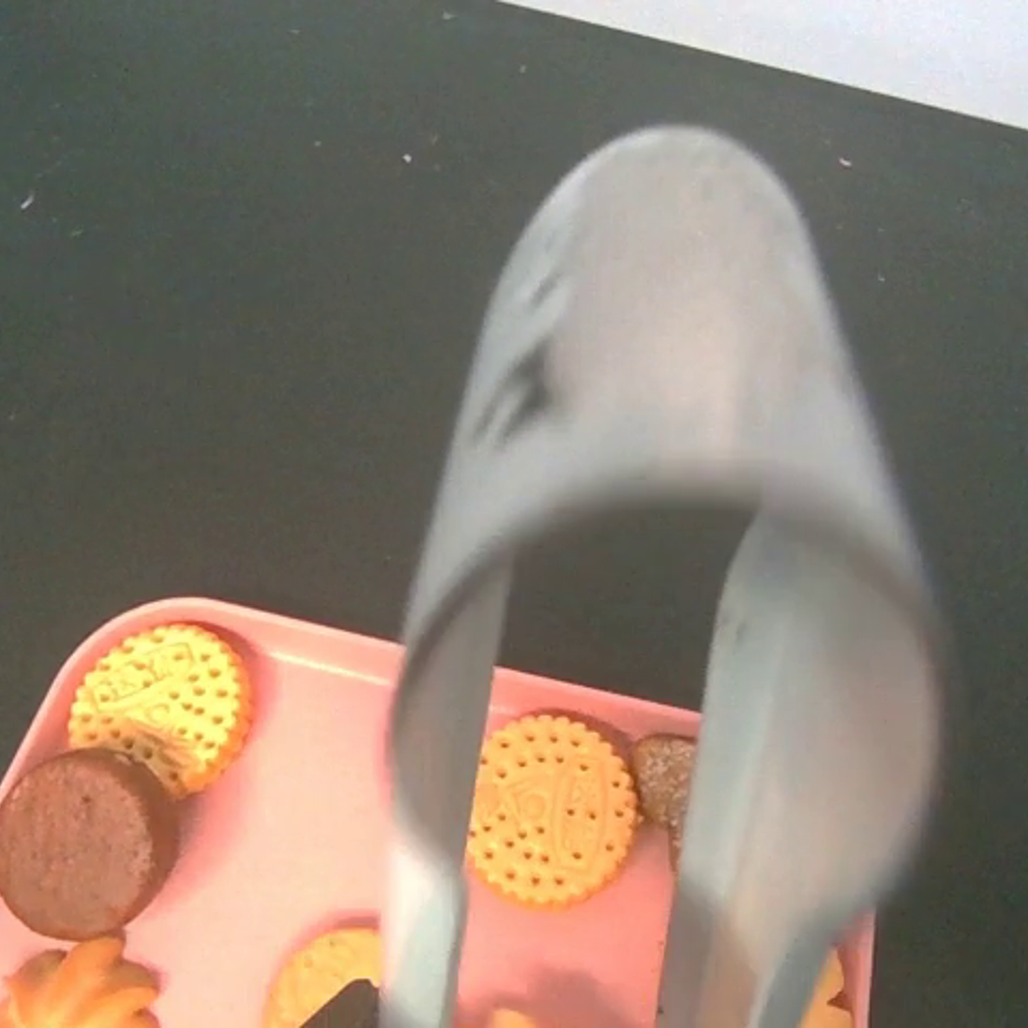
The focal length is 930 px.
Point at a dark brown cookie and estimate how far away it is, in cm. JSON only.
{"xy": [88, 819], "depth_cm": 22.0}
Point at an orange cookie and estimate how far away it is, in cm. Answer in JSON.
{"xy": [555, 812], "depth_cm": 23.0}
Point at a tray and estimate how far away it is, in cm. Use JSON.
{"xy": [264, 887], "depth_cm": 23.4}
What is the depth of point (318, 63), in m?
0.410
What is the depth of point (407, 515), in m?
0.290
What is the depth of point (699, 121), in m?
0.382
